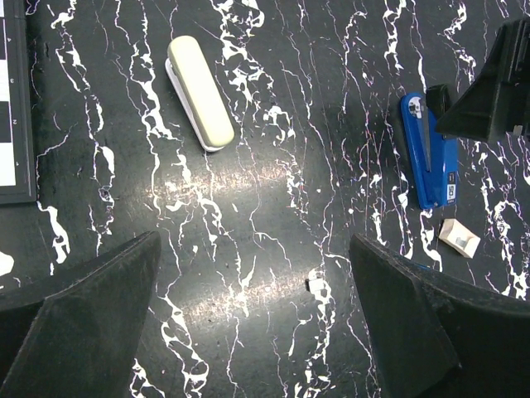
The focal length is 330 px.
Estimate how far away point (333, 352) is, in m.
0.375
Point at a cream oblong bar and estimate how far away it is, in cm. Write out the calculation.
Pixel: (186, 66)
Opposite edges: (174, 39), (221, 147)
Span in the image = sqrt((221 - 174)**2 + (147 - 39)**2) = 118 px
True span ~ 10.4 cm
Depth = focal length * true span / span in the image = 330 * 10.4 / 118 = 29.1 cm
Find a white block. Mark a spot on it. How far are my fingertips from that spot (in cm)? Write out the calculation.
Where the fingertips would meet: at (254, 241), depth ~ 14.9 cm
White block: at (455, 234), depth ~ 42.1 cm
Forward = object depth - fingertip depth = 42.1 - 14.9 = 27.2 cm
Right of the fingertips ~ 26.0 cm
Down from the fingertips ~ 2.4 cm
Distance = sqrt(forward**2 + right**2 + down**2) = sqrt(27.2**2 + 26.0**2 + 2.4**2) = 37.7 cm
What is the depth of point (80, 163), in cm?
30.5
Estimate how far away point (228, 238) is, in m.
0.344
